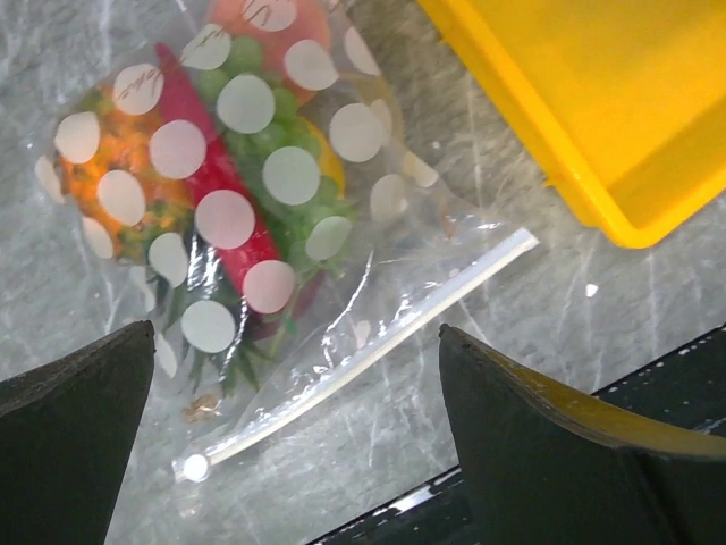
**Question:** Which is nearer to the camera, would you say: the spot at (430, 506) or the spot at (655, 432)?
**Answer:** spot at (655, 432)

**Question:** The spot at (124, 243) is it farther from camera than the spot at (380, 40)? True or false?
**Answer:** False

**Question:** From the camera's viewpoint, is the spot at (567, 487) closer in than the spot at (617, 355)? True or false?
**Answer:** True

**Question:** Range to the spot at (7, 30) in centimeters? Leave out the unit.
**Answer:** 32.3

